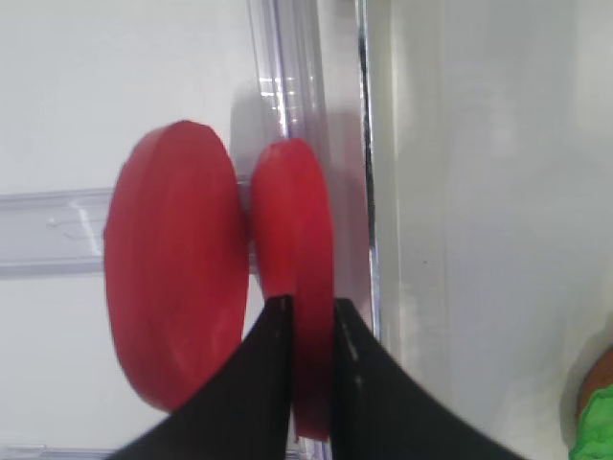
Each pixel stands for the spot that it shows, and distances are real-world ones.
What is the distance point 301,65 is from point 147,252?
85 mm

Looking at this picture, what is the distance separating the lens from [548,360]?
181 mm

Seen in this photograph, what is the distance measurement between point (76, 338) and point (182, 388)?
11.7cm

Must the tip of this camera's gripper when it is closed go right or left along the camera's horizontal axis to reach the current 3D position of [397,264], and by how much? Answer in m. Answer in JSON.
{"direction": "right", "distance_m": 0.033}

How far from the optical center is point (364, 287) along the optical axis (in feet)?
0.590

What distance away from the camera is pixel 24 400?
21.7 cm

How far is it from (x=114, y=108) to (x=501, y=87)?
13.2 cm

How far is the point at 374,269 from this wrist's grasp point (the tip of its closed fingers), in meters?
0.061

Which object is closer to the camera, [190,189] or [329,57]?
[190,189]

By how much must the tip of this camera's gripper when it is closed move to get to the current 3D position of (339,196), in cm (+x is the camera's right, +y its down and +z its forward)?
(1.1, -3.2, 4.8)

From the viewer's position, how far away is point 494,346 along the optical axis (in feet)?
0.596

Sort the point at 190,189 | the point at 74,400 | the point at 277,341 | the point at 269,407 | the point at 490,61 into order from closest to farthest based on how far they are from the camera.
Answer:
the point at 269,407, the point at 277,341, the point at 190,189, the point at 490,61, the point at 74,400

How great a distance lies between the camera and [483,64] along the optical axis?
150 millimetres

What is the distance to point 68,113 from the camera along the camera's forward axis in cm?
17.1

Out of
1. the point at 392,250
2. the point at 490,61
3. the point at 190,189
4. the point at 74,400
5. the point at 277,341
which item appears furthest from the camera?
the point at 74,400

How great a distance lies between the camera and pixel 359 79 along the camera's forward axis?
0.155 metres

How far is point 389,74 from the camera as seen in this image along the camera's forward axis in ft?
0.506

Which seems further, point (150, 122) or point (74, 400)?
point (74, 400)

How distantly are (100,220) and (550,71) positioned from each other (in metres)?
0.167

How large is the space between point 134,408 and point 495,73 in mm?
200

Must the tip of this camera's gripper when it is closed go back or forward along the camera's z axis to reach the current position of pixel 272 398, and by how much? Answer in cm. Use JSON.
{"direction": "back", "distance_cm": 4.5}

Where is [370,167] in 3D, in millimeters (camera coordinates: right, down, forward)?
(22, -14, 165)

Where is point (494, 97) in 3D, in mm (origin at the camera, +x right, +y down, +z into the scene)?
(61, -36, 153)

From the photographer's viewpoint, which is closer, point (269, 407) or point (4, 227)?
point (269, 407)

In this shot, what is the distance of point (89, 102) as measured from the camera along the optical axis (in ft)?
0.552

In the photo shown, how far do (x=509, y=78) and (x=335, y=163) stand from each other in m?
0.062

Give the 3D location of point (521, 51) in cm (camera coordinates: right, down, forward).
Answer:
(6.7, -4.9, 14.8)
